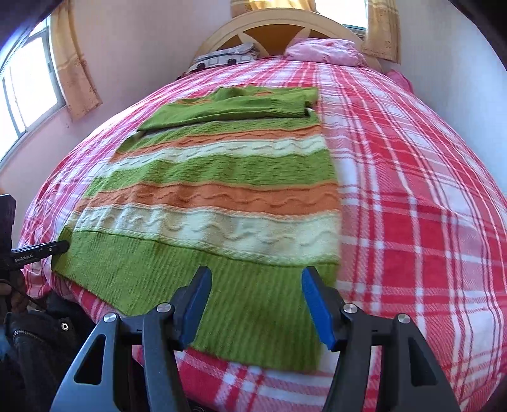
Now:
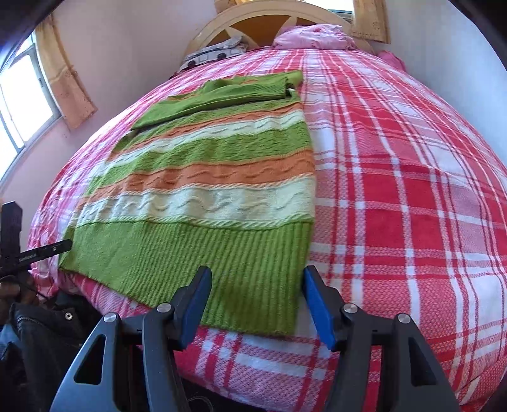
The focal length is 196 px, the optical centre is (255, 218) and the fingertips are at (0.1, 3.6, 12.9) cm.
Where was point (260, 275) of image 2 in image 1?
[286, 312]
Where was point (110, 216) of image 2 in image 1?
[114, 227]
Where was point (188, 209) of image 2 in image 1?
[207, 235]
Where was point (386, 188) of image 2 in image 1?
[403, 228]
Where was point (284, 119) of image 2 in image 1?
[305, 144]
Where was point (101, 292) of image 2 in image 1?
[103, 309]
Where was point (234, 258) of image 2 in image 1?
[259, 294]
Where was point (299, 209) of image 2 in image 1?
[327, 250]
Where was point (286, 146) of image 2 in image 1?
[310, 176]
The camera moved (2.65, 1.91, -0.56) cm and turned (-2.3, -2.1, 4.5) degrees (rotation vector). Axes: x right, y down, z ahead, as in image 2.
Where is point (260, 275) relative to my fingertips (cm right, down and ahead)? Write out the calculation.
Same point in image 1: (286, 312)
Lens distortion: too large to triangulate
Depth by eye ≈ 12.6 cm
Right of the camera = (x - centre x) × depth / focal length = (260 - 255) × 12.6 / 196 = 0.3 cm
Down from the camera = (y - centre y) × depth / focal length = (275 - 218) × 12.6 / 196 = 3.7 cm
Offset = (right, down, depth) - fingertips = (0.3, 3.7, 12.6) - (0.1, 3.6, 12.9) = (0.2, 0.1, -0.3) cm
Between the fingers? yes
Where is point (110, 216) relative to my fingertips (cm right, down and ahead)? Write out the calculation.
Same point in image 1: (114, 227)
Lens distortion: too large to triangulate
Depth by eye ≈ 20.2 cm
Right of the camera ≈ -18.7 cm
Down from the camera ≈ -0.2 cm
Offset = (right, down, depth) - fingertips = (-18.7, -0.2, 20.2) - (0.1, 3.6, 12.9) = (-18.8, -3.8, 7.3) cm
Between the fingers? no
